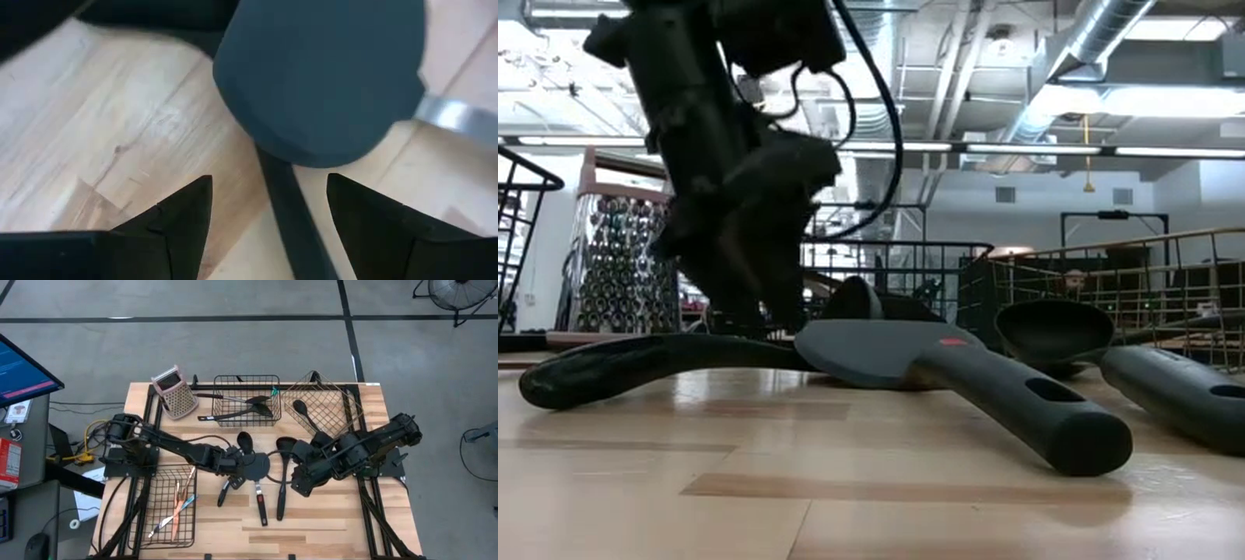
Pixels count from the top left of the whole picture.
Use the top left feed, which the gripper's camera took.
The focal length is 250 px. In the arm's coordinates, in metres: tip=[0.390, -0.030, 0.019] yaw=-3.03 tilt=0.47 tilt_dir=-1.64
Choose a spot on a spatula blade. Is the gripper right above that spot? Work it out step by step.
Spatula blade: pixel (319, 78)
Spot straight below the gripper: (264, 182)
Error right in the image ≈ 0.022 m
Error up in the image ≈ 0.049 m
Image right, in the arm's axes = (cos(yaw), sin(yaw)) = (cos(-3.03), sin(-3.03)) = (-0.994, -0.111)
Image up, in the arm's axes = (-sin(yaw), cos(yaw)) = (0.111, -0.994)
Move = error right × image right + error up × image up = 0.022 × (-0.994, -0.111) + 0.049 × (0.111, -0.994) = (-0.016, -0.051) m
Goal = tip + move = (0.390, -0.030) + (-0.016, -0.051) = (0.374, -0.081) m
Length of the move = √((-0.016)² + (-0.051)²) = 0.053 m
Lined up (within 0.02 m)? 0.053 ≥ 0.02, so no
